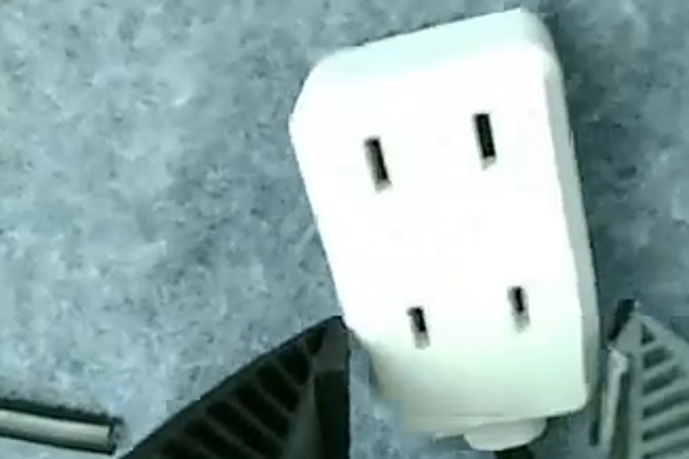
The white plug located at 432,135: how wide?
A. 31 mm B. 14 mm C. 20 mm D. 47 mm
A
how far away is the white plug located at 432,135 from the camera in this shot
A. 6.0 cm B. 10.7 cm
B
